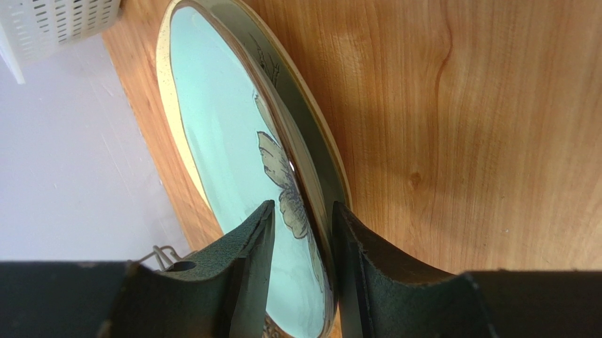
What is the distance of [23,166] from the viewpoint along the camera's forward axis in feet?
1.226

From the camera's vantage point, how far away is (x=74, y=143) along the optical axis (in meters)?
0.405

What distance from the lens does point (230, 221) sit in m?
0.256

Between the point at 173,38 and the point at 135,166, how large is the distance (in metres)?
0.342

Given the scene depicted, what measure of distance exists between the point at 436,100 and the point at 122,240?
0.511 m

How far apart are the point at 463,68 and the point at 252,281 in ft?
0.328

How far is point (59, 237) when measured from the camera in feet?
1.366

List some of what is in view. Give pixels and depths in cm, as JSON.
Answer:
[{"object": "teal plate", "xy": [226, 141], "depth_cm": 21.3}]

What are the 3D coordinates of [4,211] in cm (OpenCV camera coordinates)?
(-36.9, 4.9, 37.2)

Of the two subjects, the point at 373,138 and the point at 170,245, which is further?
the point at 170,245

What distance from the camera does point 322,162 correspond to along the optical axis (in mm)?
133

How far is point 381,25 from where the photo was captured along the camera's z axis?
0.402 ft

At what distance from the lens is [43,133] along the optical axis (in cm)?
38.1

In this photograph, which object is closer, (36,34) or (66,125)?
(36,34)

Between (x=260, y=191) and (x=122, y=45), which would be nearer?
(x=260, y=191)

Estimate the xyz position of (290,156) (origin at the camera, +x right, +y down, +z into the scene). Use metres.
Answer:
(-0.006, -0.006, 0.123)

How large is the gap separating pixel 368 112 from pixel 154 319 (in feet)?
0.420

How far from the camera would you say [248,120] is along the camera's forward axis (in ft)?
0.593
